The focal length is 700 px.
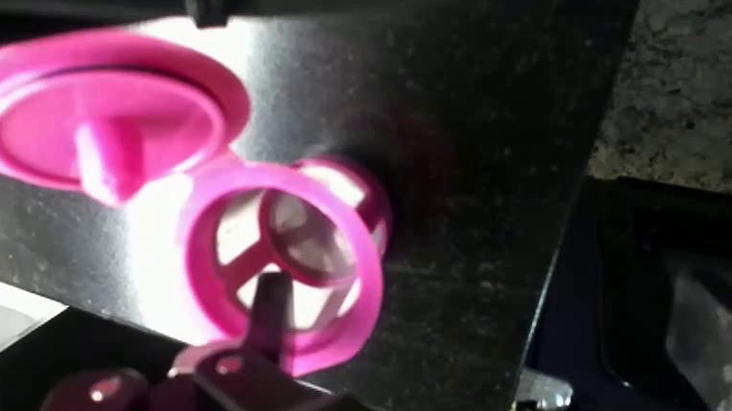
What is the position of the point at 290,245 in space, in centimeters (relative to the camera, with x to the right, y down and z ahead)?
(-2.1, 1.1, 19.5)

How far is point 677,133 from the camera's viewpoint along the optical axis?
17.35 inches

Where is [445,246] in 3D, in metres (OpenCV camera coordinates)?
(0.022, 0.011, 0.192)

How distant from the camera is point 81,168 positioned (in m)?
0.125

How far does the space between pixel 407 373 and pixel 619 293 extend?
0.409 feet

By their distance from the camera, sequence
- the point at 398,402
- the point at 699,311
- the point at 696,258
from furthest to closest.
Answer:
1. the point at 696,258
2. the point at 398,402
3. the point at 699,311

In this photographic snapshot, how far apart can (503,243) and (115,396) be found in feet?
0.371

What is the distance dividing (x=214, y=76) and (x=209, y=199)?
3.9cm

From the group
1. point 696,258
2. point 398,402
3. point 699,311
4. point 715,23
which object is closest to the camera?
point 699,311

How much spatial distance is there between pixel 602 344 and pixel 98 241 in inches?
6.80

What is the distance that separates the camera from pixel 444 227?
0.625 feet

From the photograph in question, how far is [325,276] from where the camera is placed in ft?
0.634

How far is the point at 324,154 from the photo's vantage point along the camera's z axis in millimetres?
194

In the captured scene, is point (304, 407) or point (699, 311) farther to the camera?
point (699, 311)

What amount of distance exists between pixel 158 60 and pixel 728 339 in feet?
0.392

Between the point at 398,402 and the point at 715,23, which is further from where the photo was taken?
the point at 715,23

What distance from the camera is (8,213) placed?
0.236 meters

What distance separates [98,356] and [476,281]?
22.8cm

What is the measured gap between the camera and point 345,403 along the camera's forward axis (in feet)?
0.319

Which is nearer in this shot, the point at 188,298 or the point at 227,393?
the point at 227,393

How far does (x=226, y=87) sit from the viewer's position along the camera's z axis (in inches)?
5.12

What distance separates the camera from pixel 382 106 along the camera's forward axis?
18.5cm

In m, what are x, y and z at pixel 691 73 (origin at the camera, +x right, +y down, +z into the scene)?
(0.196, -0.079, 0.428)
